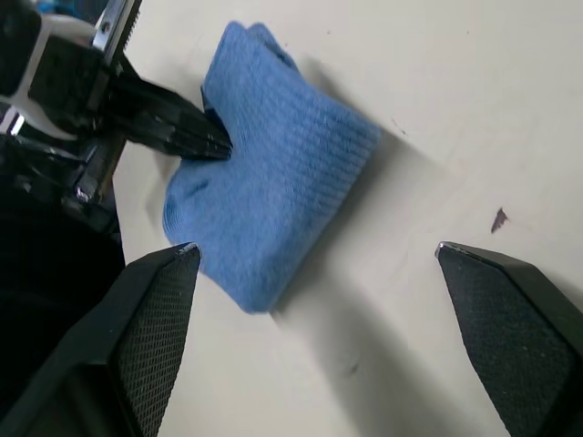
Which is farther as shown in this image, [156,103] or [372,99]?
[156,103]

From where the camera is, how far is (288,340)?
130mm

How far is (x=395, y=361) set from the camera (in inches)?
4.03

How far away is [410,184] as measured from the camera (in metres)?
0.116

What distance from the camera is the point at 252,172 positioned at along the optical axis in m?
0.145

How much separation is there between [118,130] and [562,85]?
0.191m

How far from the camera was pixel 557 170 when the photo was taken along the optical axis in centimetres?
9.1

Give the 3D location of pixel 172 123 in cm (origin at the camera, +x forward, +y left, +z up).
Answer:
(17.5, 5.9, 4.6)

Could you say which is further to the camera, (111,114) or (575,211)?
(111,114)

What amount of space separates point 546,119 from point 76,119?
19.0 centimetres

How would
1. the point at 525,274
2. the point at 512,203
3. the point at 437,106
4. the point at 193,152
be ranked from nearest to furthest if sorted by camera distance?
the point at 525,274 → the point at 512,203 → the point at 437,106 → the point at 193,152

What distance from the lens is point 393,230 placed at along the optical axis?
115 millimetres

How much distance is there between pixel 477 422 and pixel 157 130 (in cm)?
17.2

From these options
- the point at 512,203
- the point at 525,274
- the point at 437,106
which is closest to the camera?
the point at 525,274

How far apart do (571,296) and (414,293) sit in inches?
1.46

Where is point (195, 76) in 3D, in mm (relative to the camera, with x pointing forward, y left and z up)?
(247, 67, 98)

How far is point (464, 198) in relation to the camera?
104 millimetres

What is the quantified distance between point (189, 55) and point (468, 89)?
216mm

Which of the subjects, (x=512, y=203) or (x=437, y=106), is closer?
(x=512, y=203)

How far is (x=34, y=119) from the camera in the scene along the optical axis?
0.168 m

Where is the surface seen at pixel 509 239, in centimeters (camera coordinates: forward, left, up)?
(9.3, -5.7, -0.6)

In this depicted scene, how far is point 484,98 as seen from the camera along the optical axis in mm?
109

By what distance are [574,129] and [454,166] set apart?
3.0cm
